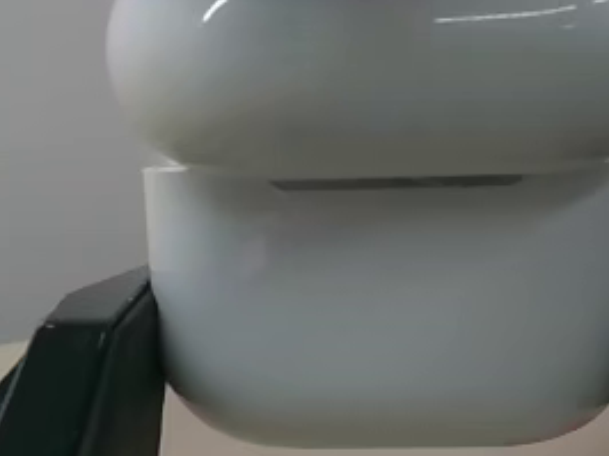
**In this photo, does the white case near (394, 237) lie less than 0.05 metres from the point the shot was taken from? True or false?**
false

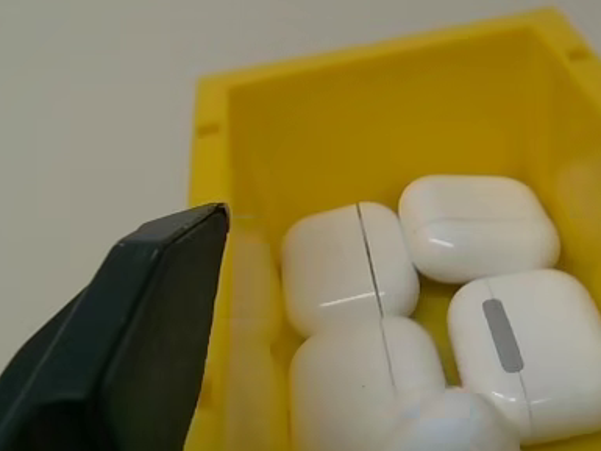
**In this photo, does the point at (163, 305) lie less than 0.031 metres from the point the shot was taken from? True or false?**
false

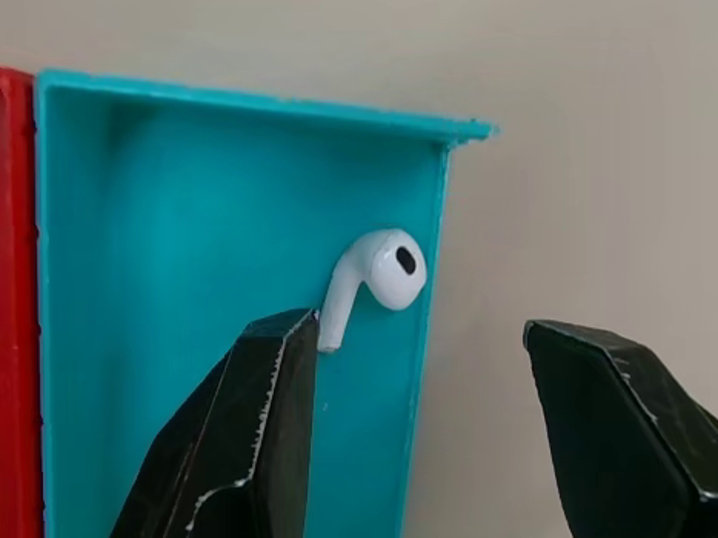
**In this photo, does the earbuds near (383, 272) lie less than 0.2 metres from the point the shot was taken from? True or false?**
true

